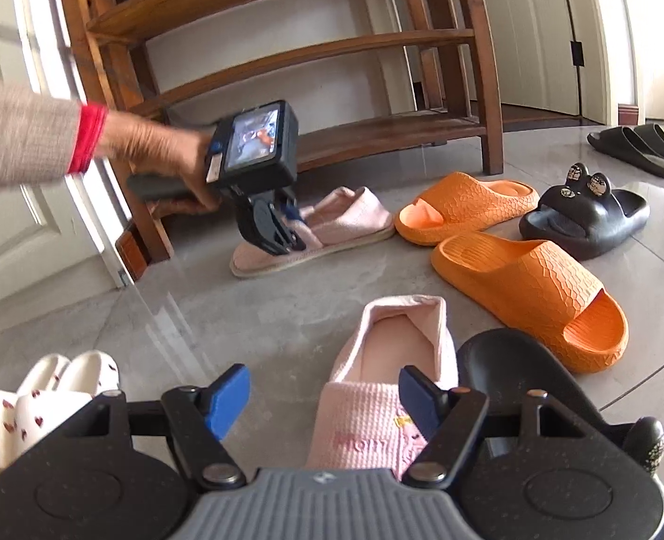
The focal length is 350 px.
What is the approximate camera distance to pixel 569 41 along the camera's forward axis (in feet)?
2.76

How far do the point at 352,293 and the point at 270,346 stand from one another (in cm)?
11.4

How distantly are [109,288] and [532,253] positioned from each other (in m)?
0.66

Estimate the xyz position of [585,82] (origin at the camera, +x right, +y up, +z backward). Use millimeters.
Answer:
(926, 699, -887)

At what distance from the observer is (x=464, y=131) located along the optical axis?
0.56 metres

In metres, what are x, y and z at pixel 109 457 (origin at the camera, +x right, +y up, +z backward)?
(-0.045, -0.037, -0.052)

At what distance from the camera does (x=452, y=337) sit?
314mm

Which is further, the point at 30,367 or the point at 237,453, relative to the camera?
the point at 30,367

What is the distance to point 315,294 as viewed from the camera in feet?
1.38

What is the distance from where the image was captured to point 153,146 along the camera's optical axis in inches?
10.63

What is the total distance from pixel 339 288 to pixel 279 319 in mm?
81

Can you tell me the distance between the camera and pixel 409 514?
0.04 meters

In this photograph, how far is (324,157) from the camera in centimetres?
56.8

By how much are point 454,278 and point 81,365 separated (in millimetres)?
455

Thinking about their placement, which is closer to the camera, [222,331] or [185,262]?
[222,331]

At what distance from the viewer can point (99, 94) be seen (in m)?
0.43

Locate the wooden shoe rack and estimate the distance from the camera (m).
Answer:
[313,47], 0.469 m
